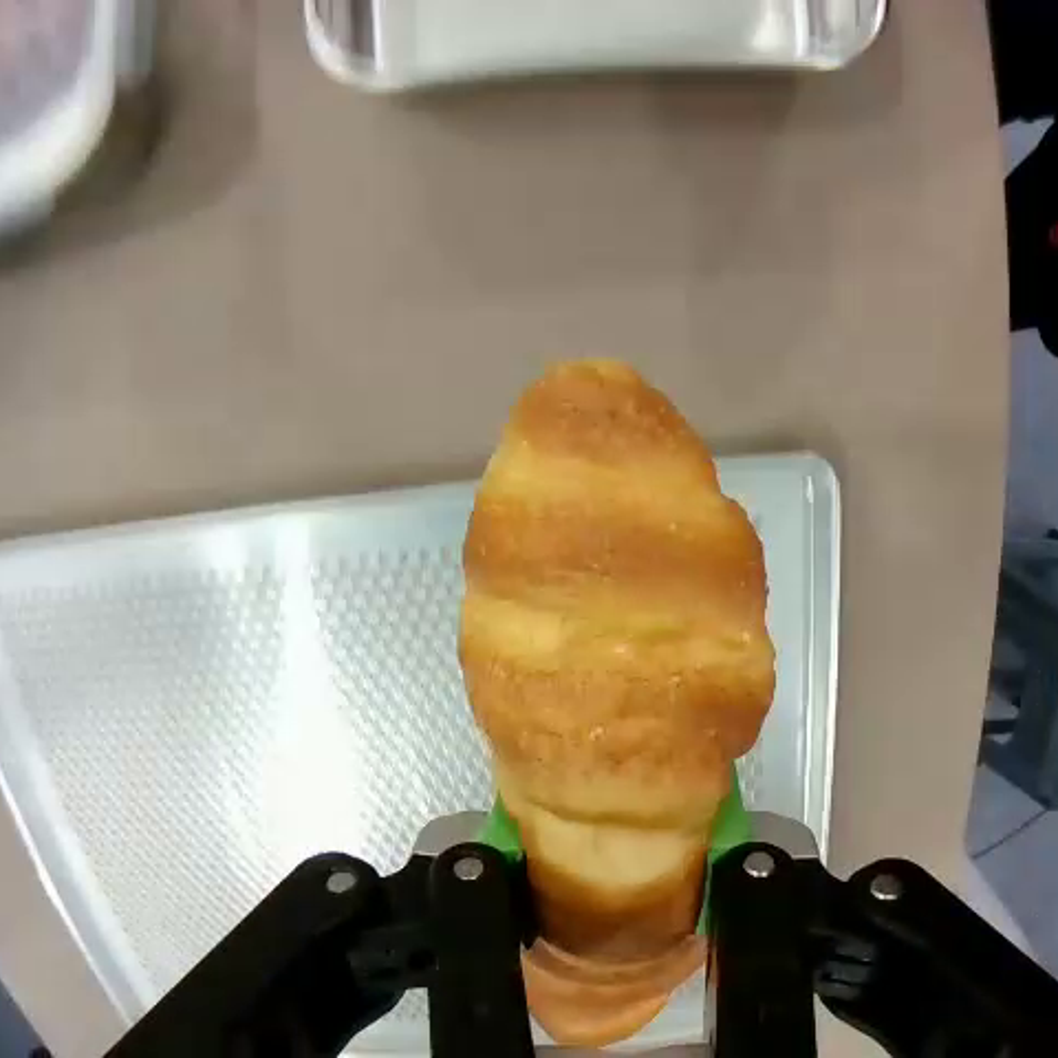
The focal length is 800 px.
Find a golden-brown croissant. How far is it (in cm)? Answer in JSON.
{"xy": [616, 640], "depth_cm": 10.3}
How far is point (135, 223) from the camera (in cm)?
25.4
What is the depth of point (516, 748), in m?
0.104
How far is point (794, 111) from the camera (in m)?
0.267
